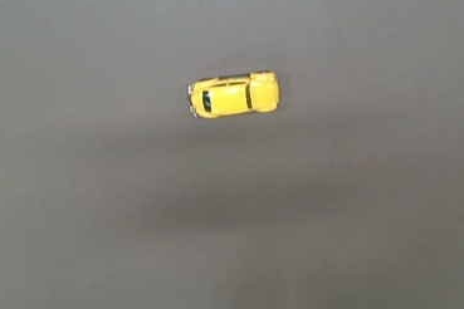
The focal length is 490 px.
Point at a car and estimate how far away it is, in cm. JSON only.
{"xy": [249, 92], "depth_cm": 57.4}
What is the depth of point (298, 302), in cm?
69.2
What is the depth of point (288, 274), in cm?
67.9
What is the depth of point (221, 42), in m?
0.58
